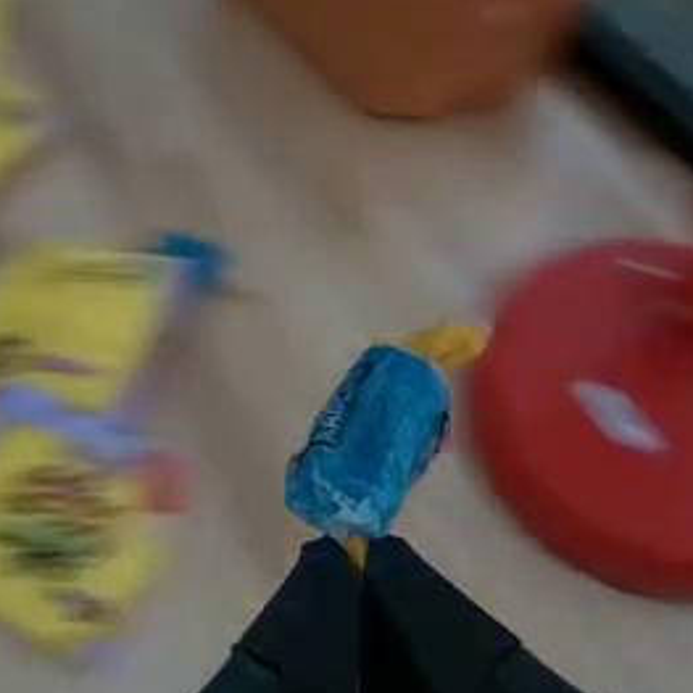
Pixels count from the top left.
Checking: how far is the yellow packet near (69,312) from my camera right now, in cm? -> 32.8
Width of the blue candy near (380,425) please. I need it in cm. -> 1.6
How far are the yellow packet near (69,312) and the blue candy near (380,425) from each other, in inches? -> 9.3
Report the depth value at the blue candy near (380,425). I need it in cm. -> 11.2
